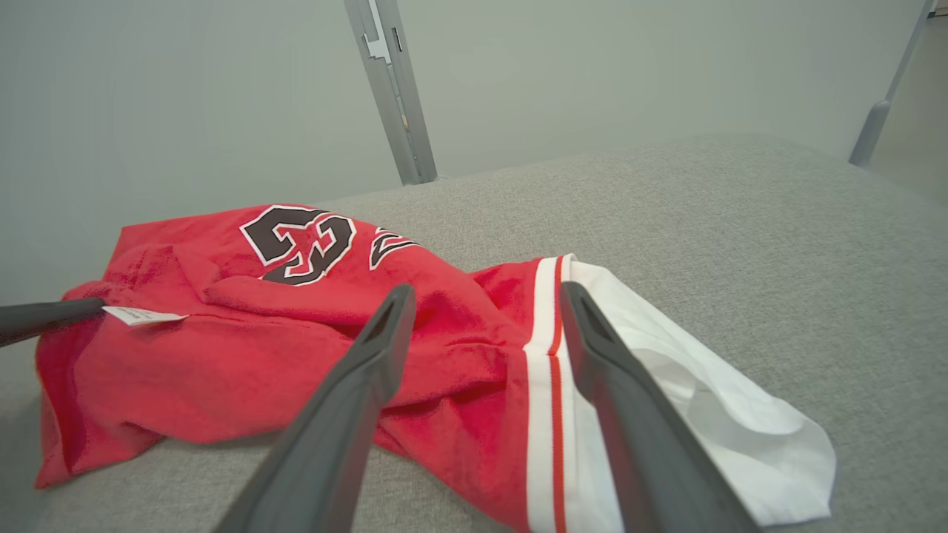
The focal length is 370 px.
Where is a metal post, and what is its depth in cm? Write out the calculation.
Location: (393, 89)
Edges: (372, 94), (416, 84)
Apparent span = √((416 − 372)² + (94 − 84)²) = 45 px
True span ≈ 7.8 cm
Depth = focal length × true span ÷ apparent span = 370 × 7.8 ÷ 45 = 64.1 cm
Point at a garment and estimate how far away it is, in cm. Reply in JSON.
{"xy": [222, 354], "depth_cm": 17.5}
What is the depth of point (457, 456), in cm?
13.4
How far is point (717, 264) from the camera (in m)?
0.228
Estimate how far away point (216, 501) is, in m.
0.162
